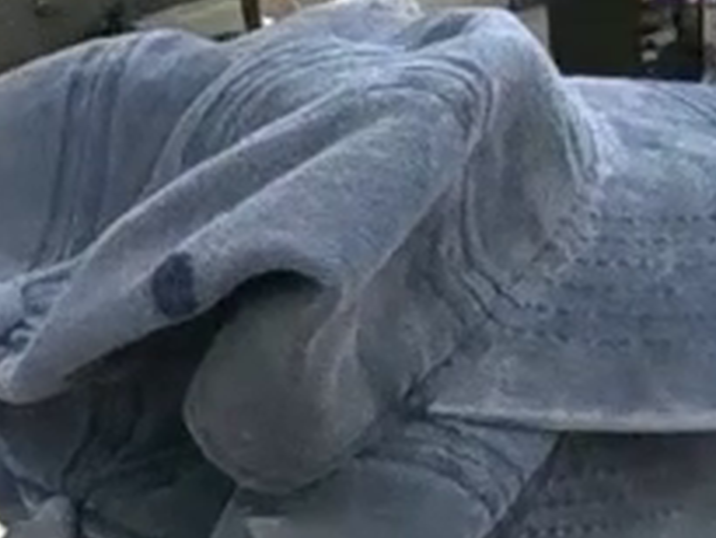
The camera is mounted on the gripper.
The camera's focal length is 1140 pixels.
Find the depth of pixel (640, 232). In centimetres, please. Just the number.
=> 23.1
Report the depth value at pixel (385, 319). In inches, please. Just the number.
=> 7.1
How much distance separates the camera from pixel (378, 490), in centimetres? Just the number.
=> 17.6
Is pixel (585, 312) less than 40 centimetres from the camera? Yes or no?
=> yes
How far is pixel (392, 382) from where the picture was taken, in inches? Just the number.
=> 7.2
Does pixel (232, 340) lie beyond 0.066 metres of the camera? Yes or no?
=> yes
